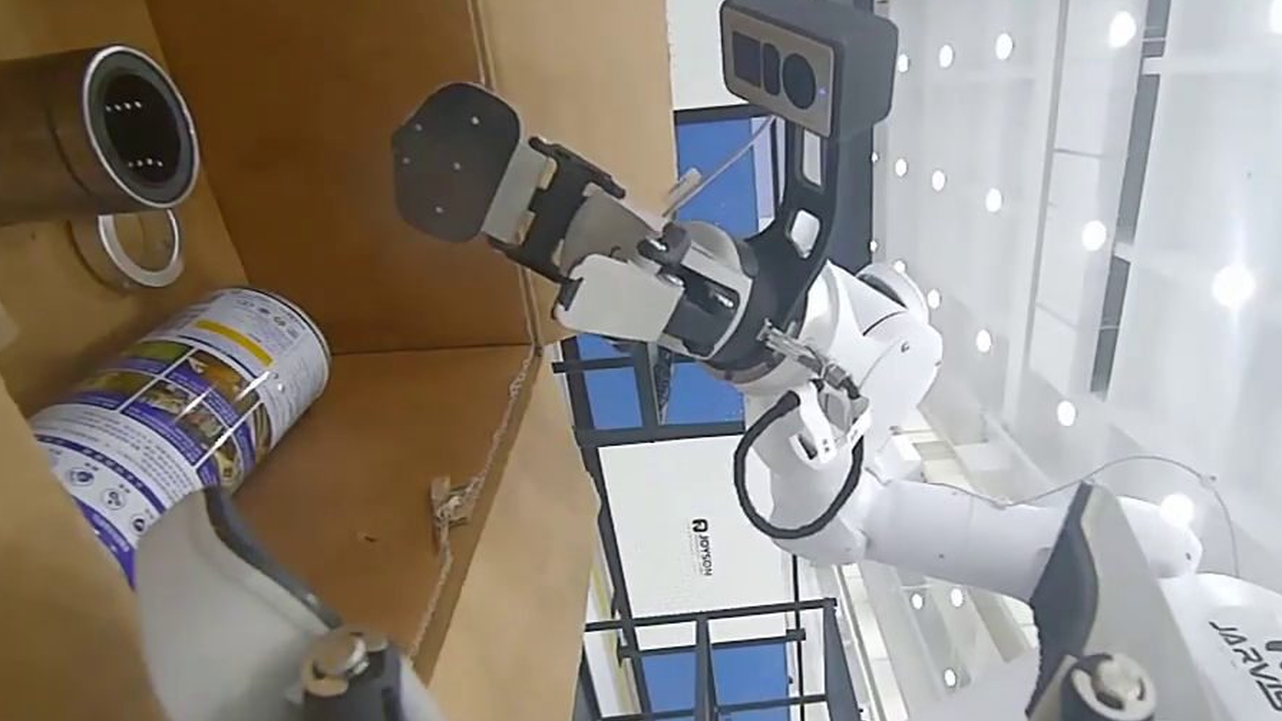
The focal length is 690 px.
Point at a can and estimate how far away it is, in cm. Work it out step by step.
Location: (212, 387)
Endpoints: (141, 340), (241, 480)
Apparent size = sqrt((241 - 141)^2 + (480 - 340)^2) = 172 px
Physical size: about 6.3 cm
Distance = focal length * physical size / apparent size = 690 * 6.3 / 172 = 25.3 cm
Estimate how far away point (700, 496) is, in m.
3.709
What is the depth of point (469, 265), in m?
0.373
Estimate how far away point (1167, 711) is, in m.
0.081
